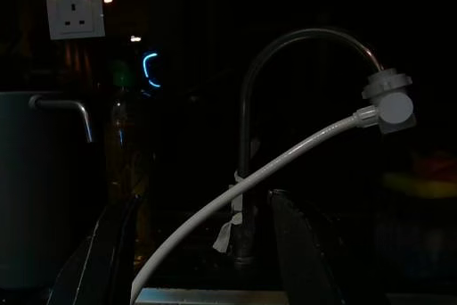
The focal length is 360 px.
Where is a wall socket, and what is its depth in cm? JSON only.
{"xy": [75, 6], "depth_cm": 51.8}
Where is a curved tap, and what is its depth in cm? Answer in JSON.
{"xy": [246, 120], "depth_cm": 46.0}
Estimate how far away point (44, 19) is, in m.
0.527
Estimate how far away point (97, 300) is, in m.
0.066
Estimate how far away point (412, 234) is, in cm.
45.1
